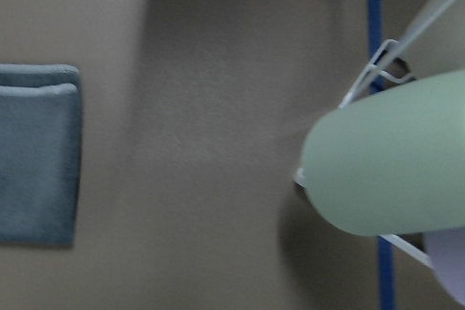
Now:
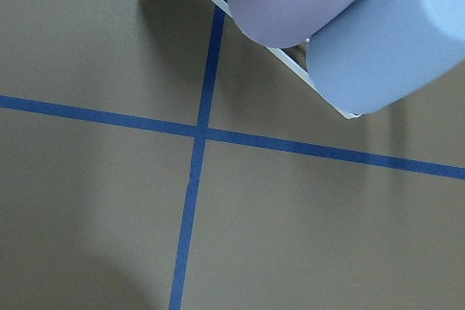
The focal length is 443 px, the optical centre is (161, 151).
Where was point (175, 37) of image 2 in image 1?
[333, 284]
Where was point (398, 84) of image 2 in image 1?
out of view
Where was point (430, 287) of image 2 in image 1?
out of view
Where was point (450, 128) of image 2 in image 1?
out of view
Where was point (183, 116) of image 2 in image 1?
out of view
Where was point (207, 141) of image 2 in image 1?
out of view
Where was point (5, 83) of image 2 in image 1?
out of view
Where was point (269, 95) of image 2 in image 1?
out of view
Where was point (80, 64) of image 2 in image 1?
out of view
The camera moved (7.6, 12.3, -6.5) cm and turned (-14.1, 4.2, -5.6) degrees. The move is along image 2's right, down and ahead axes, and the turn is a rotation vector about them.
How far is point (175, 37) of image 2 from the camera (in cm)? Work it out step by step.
Match in image 1: (333, 284)
Lens distortion: small
Without the rotation = (333, 284) rotated by (14.1, -4.2, 5.6) degrees = (282, 183)
Shift in y = 183 - 37 = 146 px
Pixels from centre = 183 - 151 = 32 px
Depth = (focal length * move down - pixels from centre * move ahead) / shift = (443 * 12.3 - 32 * (-6.5)) / 146 = (5448.9 - (-208)) / 146 = 5656.9 / 146 = 38.7 cm
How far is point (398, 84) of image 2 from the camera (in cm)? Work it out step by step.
Match in image 1: out of view, so can't triangulate
Depth by eye ≈ 27.8 cm
